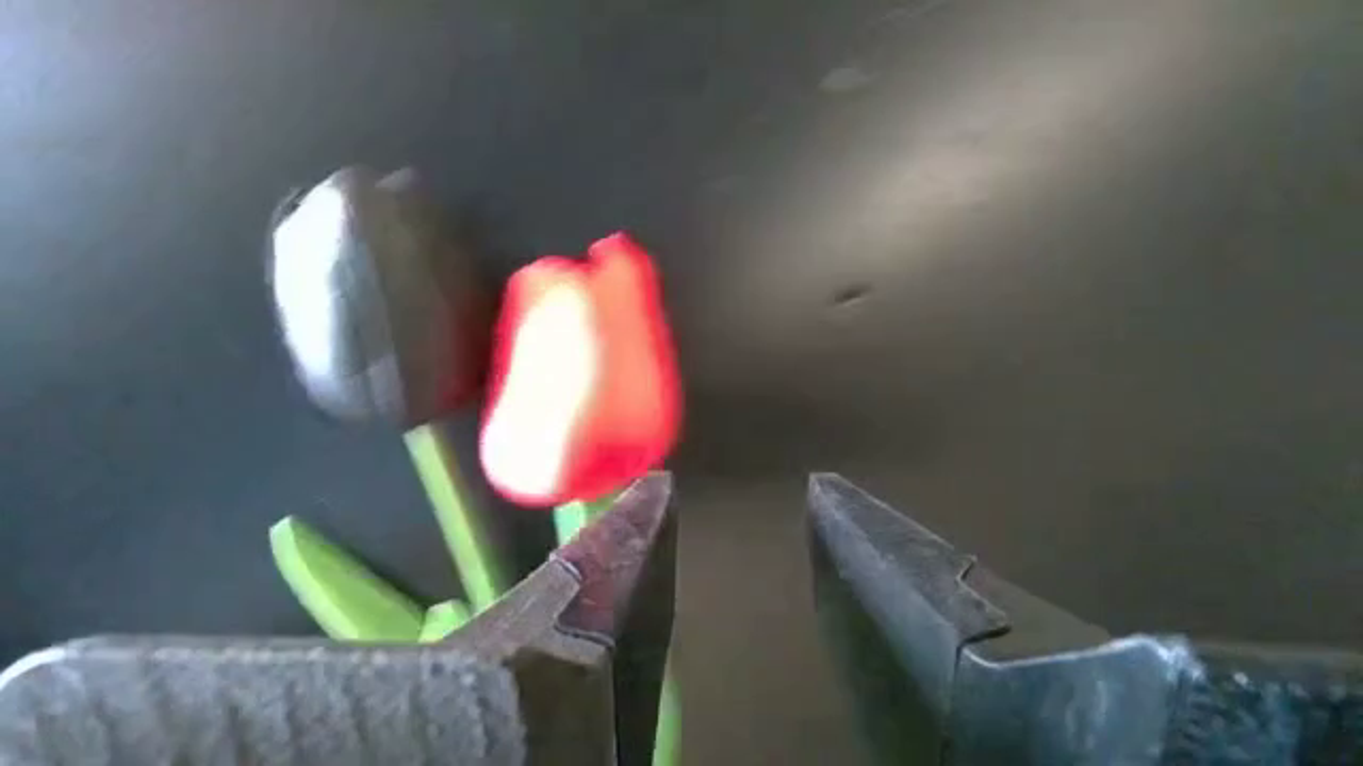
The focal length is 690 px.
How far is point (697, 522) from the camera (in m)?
0.145
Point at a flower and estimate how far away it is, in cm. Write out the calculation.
Location: (584, 381)
Edges: (548, 259), (596, 496)
Size in the image = sqrt((596 - 548)^2 + (496 - 259)^2) = 242 px
Actual size ≈ 3.8 cm
Depth = focal length * actual size / size in the image = 690 * 3.8 / 242 = 10.8 cm
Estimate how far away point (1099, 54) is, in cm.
13.6
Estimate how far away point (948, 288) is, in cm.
14.1
